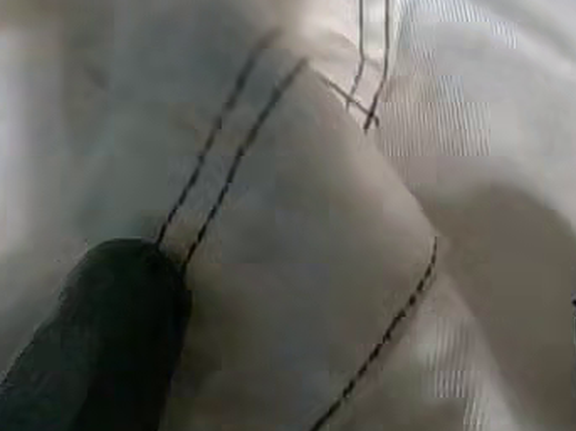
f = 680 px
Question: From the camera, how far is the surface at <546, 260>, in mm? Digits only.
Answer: 112

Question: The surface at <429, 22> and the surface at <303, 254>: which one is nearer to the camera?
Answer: surface at <303, 254>

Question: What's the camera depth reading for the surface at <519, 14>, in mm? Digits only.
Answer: 129

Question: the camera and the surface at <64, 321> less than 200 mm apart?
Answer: yes

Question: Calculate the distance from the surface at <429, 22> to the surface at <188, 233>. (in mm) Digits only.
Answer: 63

